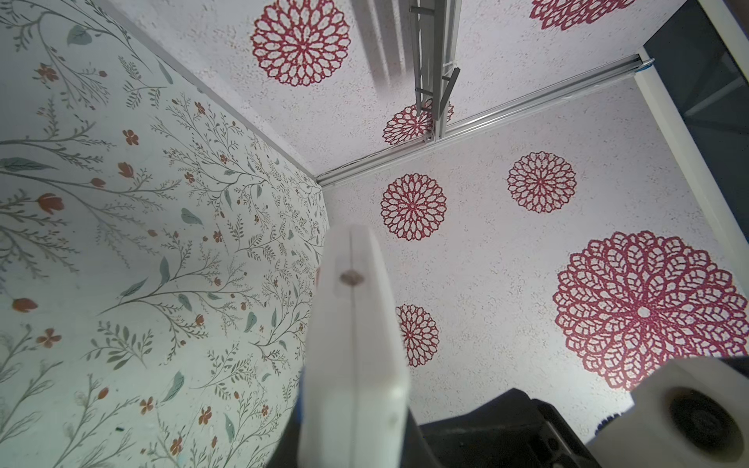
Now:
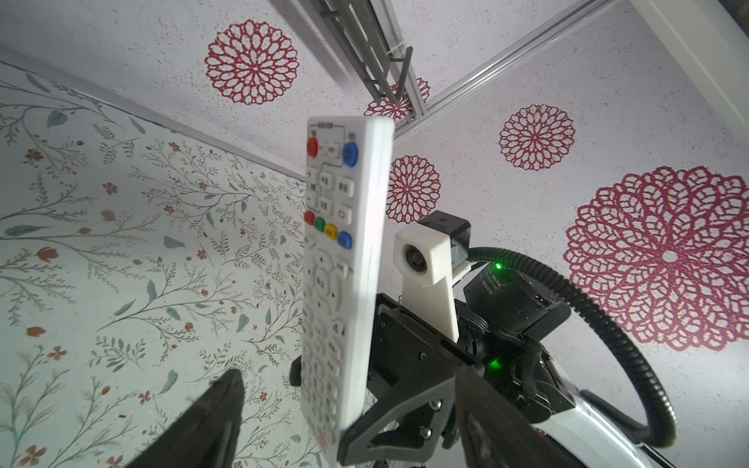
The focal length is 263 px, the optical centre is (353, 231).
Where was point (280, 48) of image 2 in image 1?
[335, 33]
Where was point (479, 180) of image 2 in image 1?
[484, 211]
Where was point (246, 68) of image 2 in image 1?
[294, 43]
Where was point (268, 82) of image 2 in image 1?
[310, 65]
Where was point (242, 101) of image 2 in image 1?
[277, 77]
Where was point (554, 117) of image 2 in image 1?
[559, 166]
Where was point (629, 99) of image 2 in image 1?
[625, 165]
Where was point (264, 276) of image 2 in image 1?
[273, 272]
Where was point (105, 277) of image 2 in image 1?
[116, 246]
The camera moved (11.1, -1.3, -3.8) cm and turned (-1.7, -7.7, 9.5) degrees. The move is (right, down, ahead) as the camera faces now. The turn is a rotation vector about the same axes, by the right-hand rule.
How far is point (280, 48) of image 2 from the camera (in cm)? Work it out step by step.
In image 1: (335, 33)
Lens distortion: small, but non-square pixels can throw off triangulation
Estimated depth ~ 48.5 cm
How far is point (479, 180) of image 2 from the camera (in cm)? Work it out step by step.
In image 1: (484, 211)
Lens distortion: small
Corrected for the turn = (484, 211) rotated by (1.7, 7.7, -9.5) degrees = (526, 175)
Parallax in x = 526 - 479 = 47 px
Pixels from centre = 526 - 353 = 173 px
Depth = (focal length * move right - pixels from centre * move ahead) / parallax = (263 * 11.1 - 173 * (-3.8)) / 47 = (2919.3 - (-657.4)) / 47 = 3576.7 / 47 = 76.1 cm
